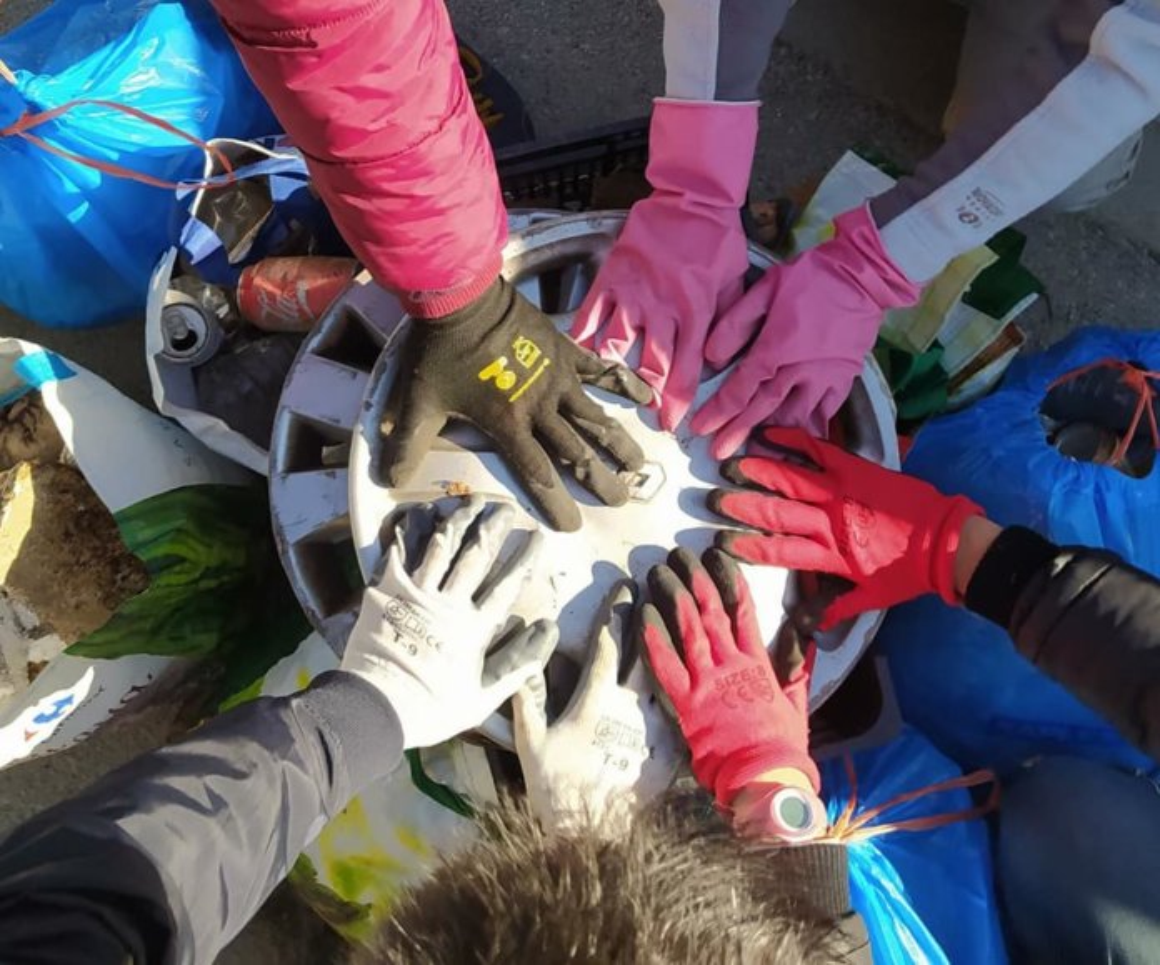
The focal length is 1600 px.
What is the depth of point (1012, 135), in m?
1.052
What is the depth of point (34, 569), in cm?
118.8
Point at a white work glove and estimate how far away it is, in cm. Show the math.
Position in the image: (449, 624)
Edges: (419, 744), (479, 500)
Size in the image = sqrt((479 - 419)^2 + (744 - 500)^2) = 251 px
Actual size: about 16.2 cm
Depth = focal length * actual size / size in the image = 1600 * 16.2 / 251 = 103.3 cm
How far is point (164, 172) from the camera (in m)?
1.277
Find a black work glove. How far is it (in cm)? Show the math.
Position in the image: (514, 402)
Edges: (404, 352), (640, 459)
Size in the image = sqrt((640 - 404)^2 + (459 - 352)^2) = 259 px
Actual size: about 17.2 cm
Depth = focal length * actual size / size in the image = 1600 * 17.2 / 259 = 106.3 cm
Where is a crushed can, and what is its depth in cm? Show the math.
Position in the image: (292, 290)
Edges: (239, 307), (354, 272)
Size in the image = sqrt((354 - 239)^2 + (307 - 272)^2) = 120 px
Actual size: about 9.2 cm
Depth = focal length * actual size / size in the image = 1600 * 9.2 / 120 = 122.7 cm
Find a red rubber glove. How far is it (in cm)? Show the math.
Position in the image: (842, 522)
Edges: (722, 472), (952, 562)
Size in the image = sqrt((952 - 722)^2 + (562 - 472)^2) = 247 px
Actual size: about 16.6 cm
Depth = focal length * actual size / size in the image = 1600 * 16.6 / 247 = 107.5 cm
